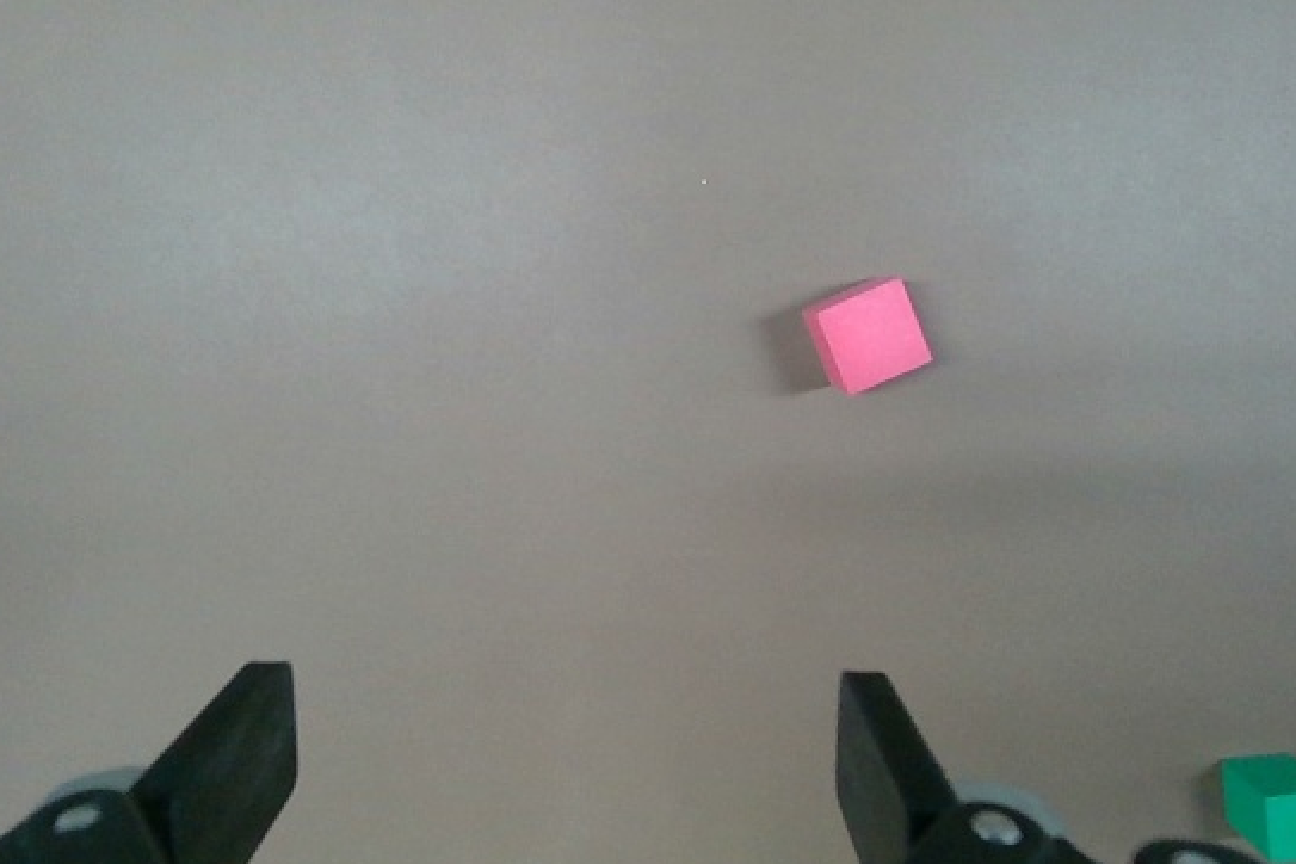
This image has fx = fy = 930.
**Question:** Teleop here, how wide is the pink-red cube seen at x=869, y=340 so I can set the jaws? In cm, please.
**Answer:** The real width of the pink-red cube seen at x=869, y=340 is roughly 6.7 cm.

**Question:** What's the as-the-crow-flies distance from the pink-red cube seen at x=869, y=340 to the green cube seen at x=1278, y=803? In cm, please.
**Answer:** A straight line from the pink-red cube seen at x=869, y=340 to the green cube seen at x=1278, y=803 would be 43.7 cm long.

